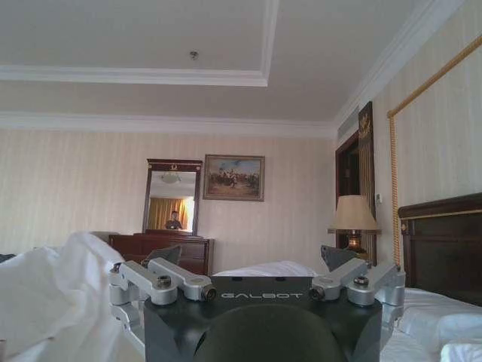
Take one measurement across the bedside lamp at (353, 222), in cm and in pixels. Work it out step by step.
Real size ~ 34.8 cm
Edge pixels: (336, 214), (376, 234)
Apparent size = sqrt((376 - 336)**2 + (234 - 214)**2) = 45 px
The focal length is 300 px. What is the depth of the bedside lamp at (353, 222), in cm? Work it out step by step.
Distance from the camera = focal length * real size / apparent size = 300 * 34.8 / 45 = 232.0 cm
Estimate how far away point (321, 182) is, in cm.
375.0
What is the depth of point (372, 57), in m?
2.484
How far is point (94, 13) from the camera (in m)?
2.236
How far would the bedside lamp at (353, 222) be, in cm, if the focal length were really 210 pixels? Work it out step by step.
Distance from the camera = focal length * real size / apparent size = 210 * 34.8 / 45 = 162.4 cm
